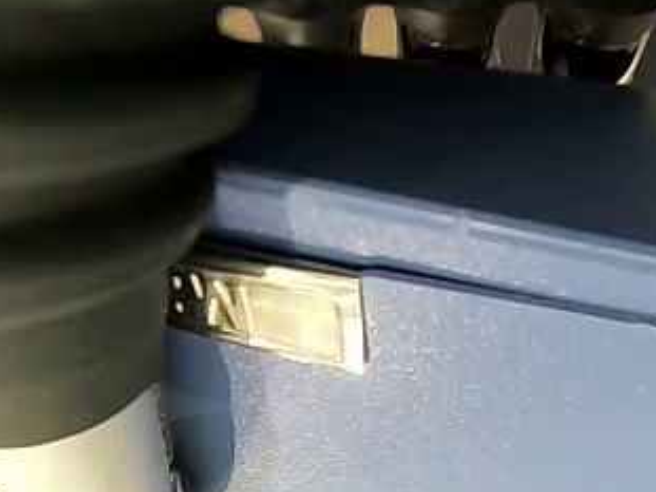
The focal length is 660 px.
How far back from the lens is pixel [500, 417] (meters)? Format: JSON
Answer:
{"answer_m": 0.092}
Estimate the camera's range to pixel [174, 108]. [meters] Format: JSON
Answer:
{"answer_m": 0.064}
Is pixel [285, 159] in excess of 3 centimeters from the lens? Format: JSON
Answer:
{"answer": true}
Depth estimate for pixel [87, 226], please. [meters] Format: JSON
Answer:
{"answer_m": 0.063}
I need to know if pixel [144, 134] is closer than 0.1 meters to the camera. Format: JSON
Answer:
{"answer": true}
